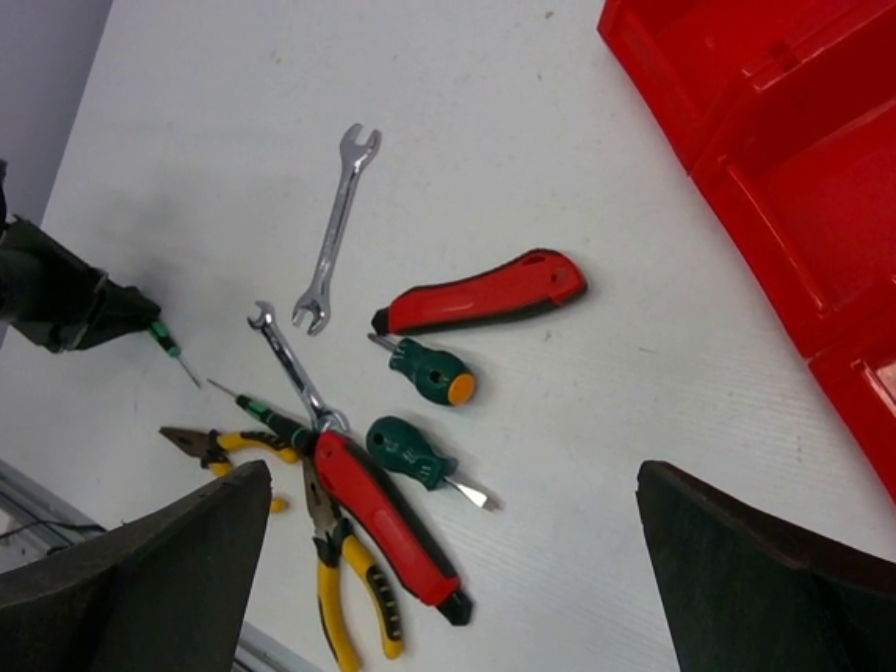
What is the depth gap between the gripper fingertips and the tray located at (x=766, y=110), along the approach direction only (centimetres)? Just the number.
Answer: 20.5
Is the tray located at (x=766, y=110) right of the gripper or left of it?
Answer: right
